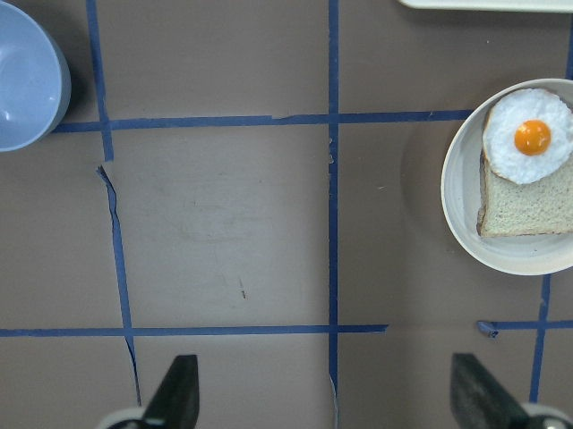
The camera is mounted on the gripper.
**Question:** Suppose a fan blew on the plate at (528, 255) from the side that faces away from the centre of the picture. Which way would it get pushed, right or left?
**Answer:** Left

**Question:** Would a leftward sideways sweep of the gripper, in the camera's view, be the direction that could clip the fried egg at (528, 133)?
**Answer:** No

